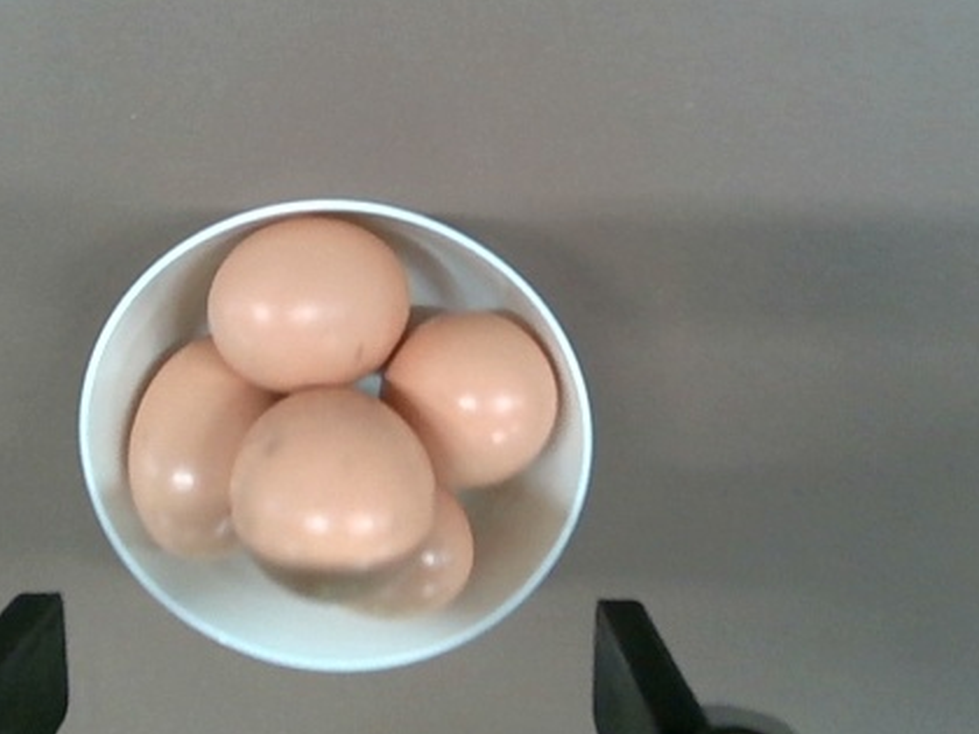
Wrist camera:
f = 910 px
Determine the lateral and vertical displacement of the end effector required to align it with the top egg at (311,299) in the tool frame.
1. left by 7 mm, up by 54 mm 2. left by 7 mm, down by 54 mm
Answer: 1
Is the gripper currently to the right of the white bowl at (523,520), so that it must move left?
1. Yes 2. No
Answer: 2
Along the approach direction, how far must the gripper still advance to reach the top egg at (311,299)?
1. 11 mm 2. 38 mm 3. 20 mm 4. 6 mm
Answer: 2
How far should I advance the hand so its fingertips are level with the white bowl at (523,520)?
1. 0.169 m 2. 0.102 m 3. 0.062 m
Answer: 3
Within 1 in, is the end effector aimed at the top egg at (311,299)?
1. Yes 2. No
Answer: 2
